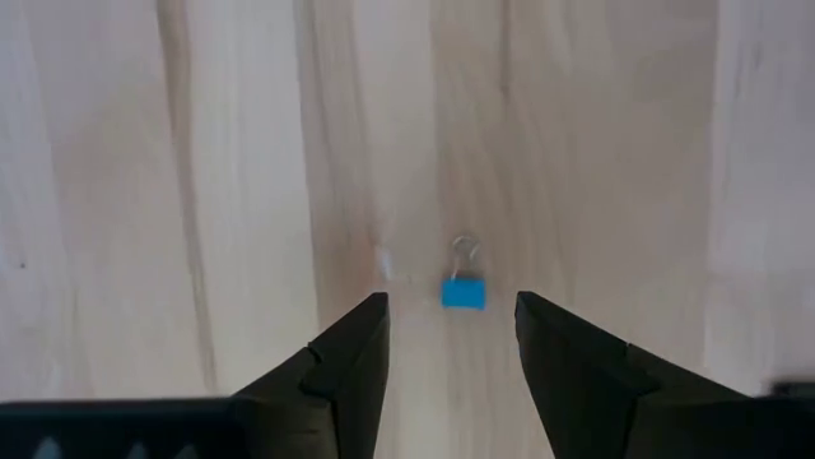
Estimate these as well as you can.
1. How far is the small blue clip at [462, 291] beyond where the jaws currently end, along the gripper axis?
1.2 in.
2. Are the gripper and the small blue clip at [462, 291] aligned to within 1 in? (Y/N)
Y.
